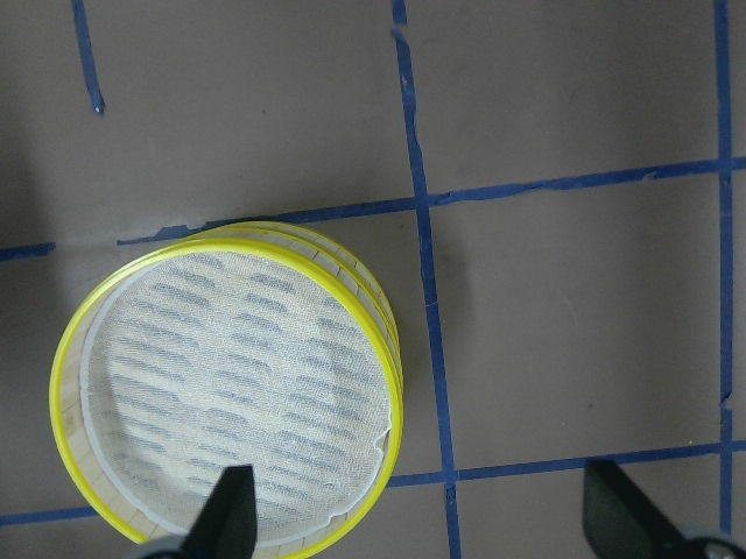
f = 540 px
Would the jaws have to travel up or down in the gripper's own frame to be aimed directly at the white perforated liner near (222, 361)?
It's down in the gripper's frame.
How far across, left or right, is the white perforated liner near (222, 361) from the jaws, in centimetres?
Close to 11.7cm to the left.
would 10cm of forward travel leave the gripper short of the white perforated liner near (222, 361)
Yep.
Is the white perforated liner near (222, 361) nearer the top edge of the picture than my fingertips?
Yep.
